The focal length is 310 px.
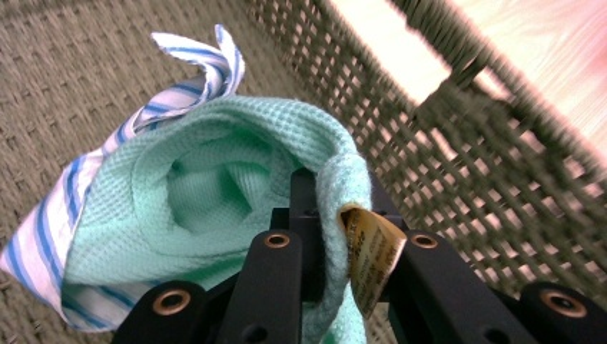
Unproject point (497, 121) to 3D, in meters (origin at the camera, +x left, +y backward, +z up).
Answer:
(-0.078, -0.125, 0.021)

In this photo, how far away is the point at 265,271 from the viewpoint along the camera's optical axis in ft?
0.20

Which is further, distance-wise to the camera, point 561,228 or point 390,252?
point 561,228

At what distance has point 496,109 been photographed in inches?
4.86

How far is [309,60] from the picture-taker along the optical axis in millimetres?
212

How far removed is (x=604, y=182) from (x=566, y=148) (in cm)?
1.6

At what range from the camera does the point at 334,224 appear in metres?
0.08

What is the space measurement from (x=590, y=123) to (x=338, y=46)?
0.29m

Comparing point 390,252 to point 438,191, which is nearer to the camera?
point 390,252

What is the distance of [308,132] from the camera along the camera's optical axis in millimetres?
97

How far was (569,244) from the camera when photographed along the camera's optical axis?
128mm

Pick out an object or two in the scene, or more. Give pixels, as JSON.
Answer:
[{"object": "blue-striped white cloth", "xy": [182, 86]}]

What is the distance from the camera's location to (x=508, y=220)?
146mm

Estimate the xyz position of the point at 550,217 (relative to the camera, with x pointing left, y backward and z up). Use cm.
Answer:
(-10.2, -12.8, -1.9)

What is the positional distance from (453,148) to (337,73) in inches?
3.35

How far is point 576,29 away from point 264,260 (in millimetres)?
485

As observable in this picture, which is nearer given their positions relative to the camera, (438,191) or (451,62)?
(451,62)

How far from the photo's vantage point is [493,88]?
0.12m
